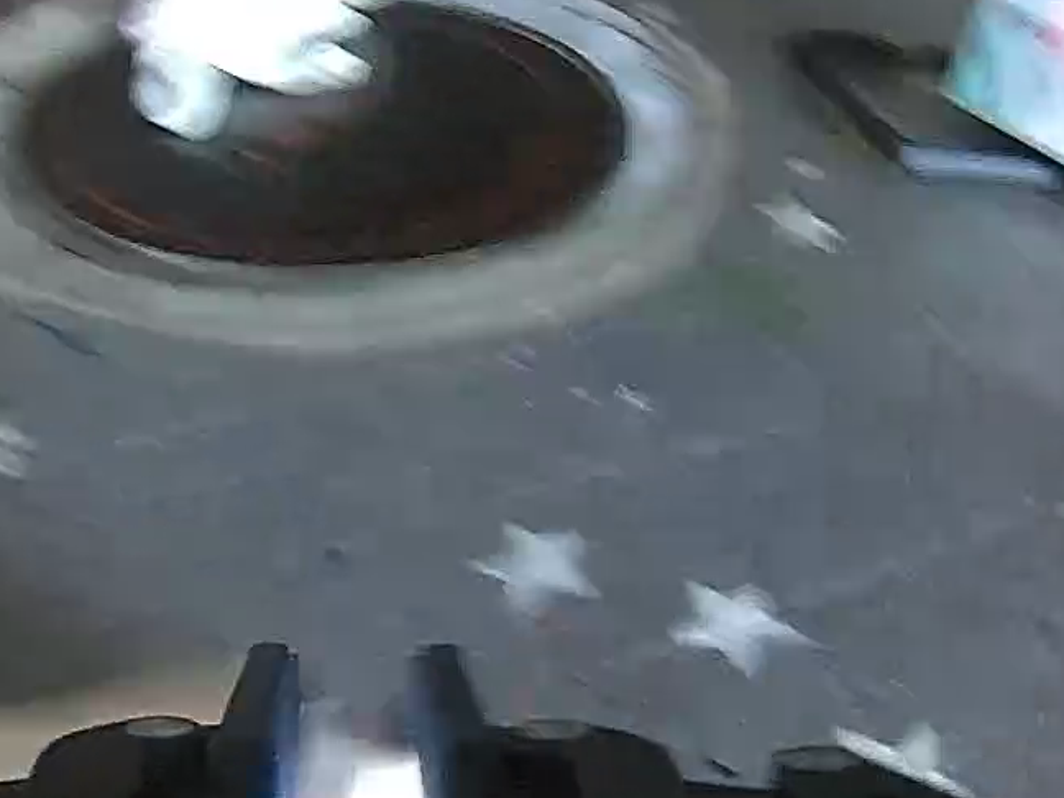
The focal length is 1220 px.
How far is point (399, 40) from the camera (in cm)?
49.4
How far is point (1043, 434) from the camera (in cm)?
29.9
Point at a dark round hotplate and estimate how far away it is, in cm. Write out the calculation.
Position in the image: (483, 133)
Edges: (37, 184), (616, 100)
Size in pixels = sqrt((616 - 37)^2 + (184 - 100)^2) = 585 px
Real size: about 21.7 cm
Distance from the camera = focal length * real size / size in pixels = 1220 * 21.7 / 585 = 45.3 cm
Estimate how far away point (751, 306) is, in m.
0.345
